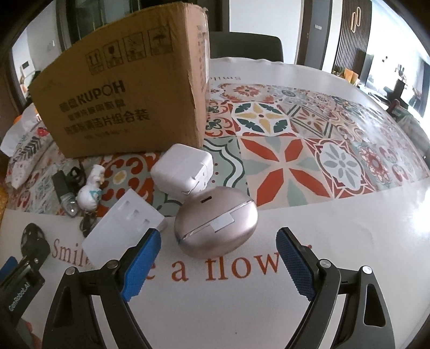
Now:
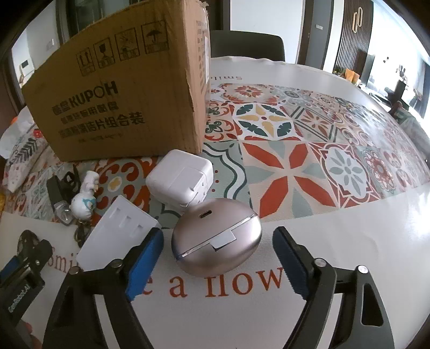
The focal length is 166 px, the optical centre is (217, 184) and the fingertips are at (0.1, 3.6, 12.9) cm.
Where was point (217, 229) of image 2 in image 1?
[217, 212]
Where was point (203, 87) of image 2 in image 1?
[203, 86]
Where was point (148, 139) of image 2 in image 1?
[152, 134]
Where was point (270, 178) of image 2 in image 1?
[267, 170]
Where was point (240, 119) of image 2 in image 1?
[238, 117]
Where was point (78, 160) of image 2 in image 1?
[82, 156]
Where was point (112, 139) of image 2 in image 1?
[117, 135]
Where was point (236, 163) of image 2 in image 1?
[235, 157]
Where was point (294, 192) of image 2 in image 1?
[290, 183]
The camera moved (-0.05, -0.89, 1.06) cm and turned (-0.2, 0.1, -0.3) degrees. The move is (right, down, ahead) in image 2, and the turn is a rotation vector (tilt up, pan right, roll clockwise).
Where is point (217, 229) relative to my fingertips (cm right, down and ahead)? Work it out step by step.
In image 1: (217, 212)
Lens distortion: small
Without the rotation = (217, 212) rotated by (0.2, -0.1, 0.3) degrees = (217, 211)
Disparity in y = 211 − 229 = -18 px
Pixels from centre = 211 − 184 = 27 px
Depth = (focal length × move down − pixels from centre × move ahead) / disparity = (166 × (-0.89) − 27 × 1.06) / (-18) = (-147.74 − 28.62) / (-18) = -176.36 / (-18) = 9.8 cm
Right of the camera = (x − centre x) × depth / focal length = (217 − 217) × 9.8 / 166 = 0.0 cm
Down from the camera = (y − centre y) × depth / focal length = (229 − 184) × 9.8 / 166 = 2.7 cm
From the fingertips = (right, down, depth) − fingertips = (0.0, 2.7, 9.8) − (0.1, 3.6, 12.9) = (-0.1, -0.9, -3.1) cm
Between the fingers? maybe
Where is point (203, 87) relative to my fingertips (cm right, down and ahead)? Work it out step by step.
In image 1: (203, 86)
Lens distortion: too large to triangulate
Estimated depth ≈ 14.4 cm
Right of the camera ≈ -1.4 cm
Down from the camera ≈ -9.7 cm
From the fingertips = (right, down, depth) − fingertips = (-1.4, -9.7, 14.4) − (0.1, 3.6, 12.9) = (-1.5, -13.3, 1.5) cm
Between the fingers? no
